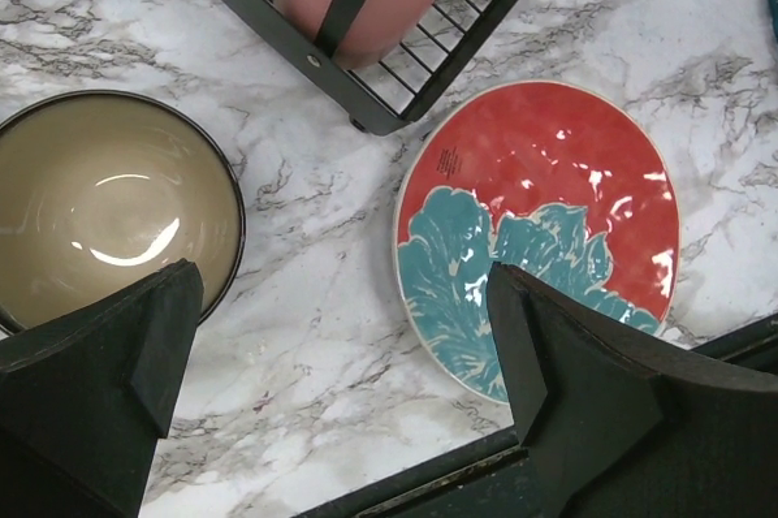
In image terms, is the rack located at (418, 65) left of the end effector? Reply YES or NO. NO
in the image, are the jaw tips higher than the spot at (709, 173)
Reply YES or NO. NO.
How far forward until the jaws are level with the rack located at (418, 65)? About 21.1cm along the axis.
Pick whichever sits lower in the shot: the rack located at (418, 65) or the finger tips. The finger tips are lower in the shot.
